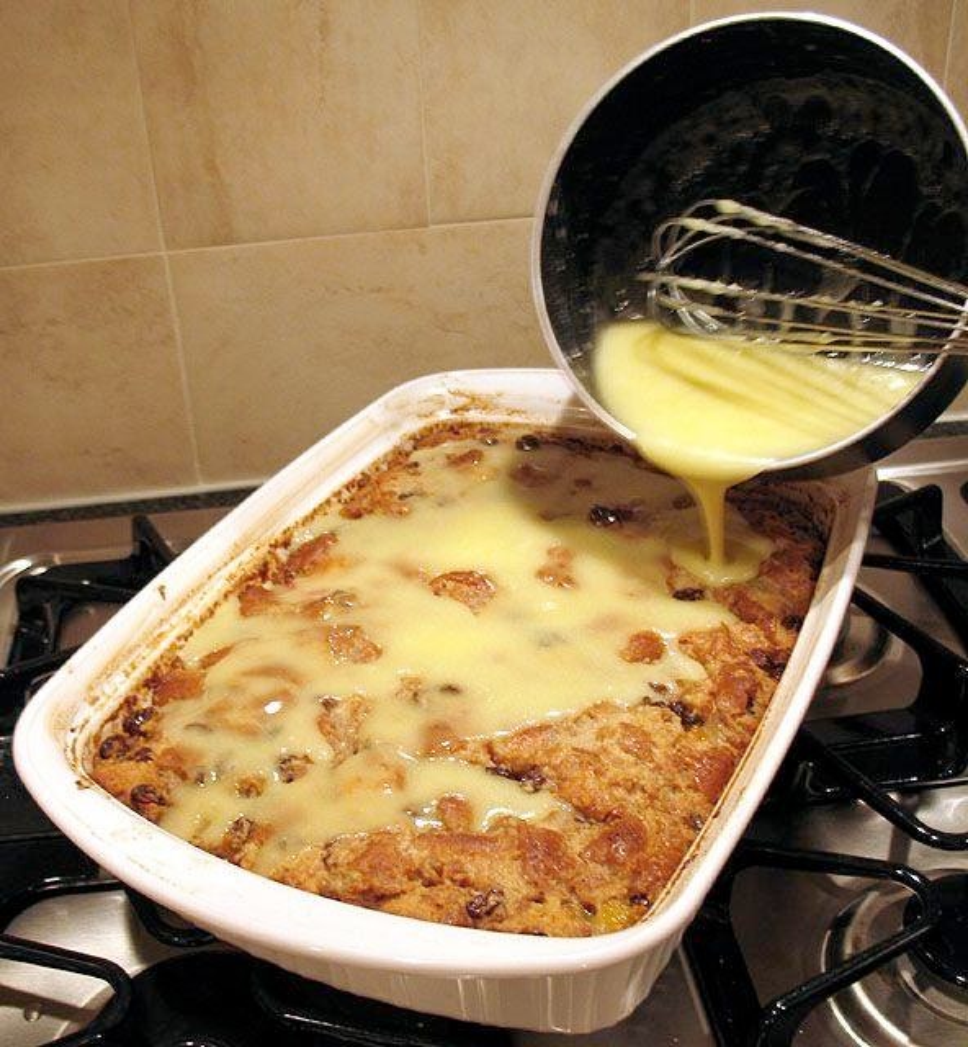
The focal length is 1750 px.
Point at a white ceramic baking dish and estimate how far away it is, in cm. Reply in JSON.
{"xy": [340, 926], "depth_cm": 53.0}
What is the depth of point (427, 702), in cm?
62.7
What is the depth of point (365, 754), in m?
0.609
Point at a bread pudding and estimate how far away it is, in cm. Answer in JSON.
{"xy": [473, 687], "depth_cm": 63.3}
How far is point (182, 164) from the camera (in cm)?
79.4
